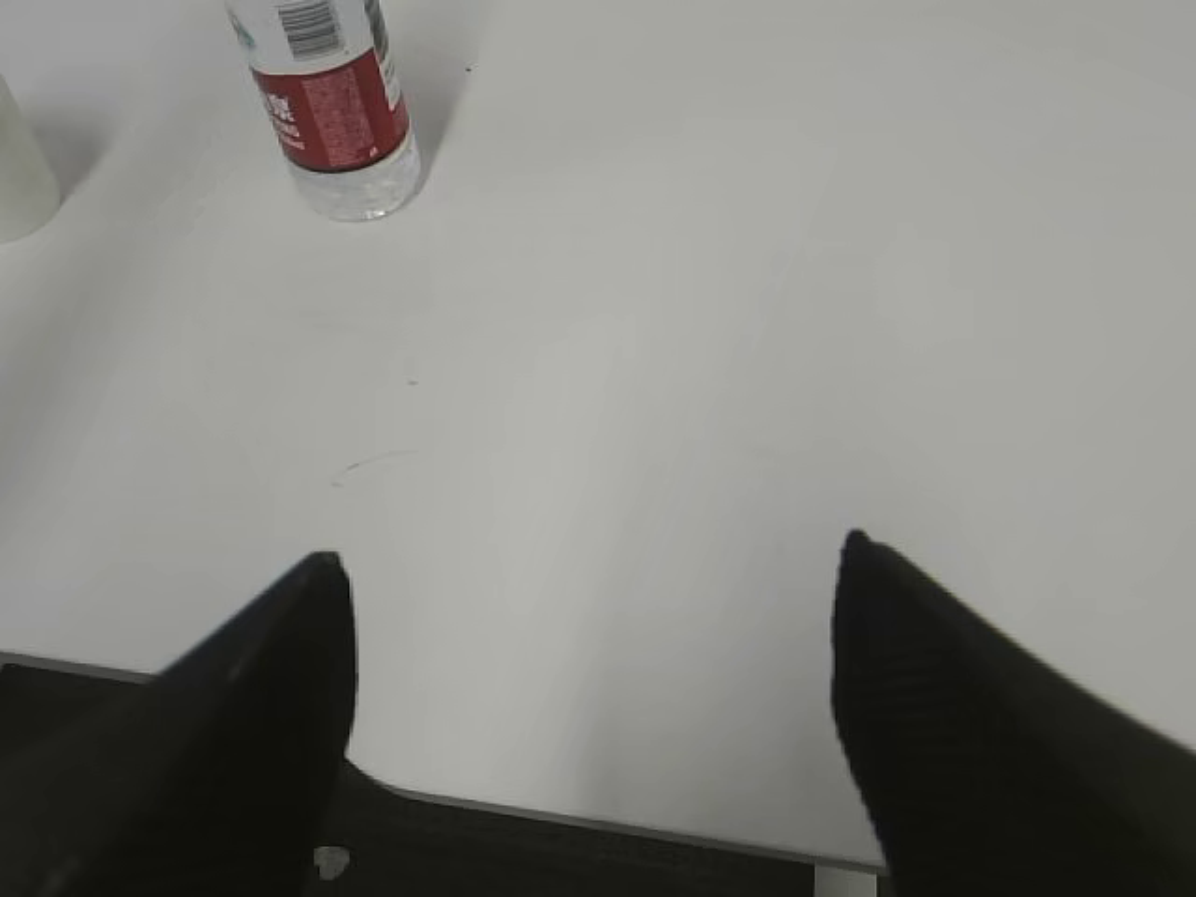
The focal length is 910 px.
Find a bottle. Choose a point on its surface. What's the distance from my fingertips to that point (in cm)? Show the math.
Where the fingertips would meet: at (593, 606), depth ≈ 12.1 cm
Bottle: at (339, 103), depth ≈ 39.6 cm
Ahead = object depth − fingertip depth = 39.6 − 12.1 = 27.5 cm
Right of the fingertips ≈ -11.2 cm
Down from the fingertips ≈ -15.9 cm
Distance = √(ahead² + right² + down²) = √(27.5² + (-11.2)² + (-15.9)²) = 33.7 cm
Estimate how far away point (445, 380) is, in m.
0.399
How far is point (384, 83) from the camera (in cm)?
40.7
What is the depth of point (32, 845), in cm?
6.2
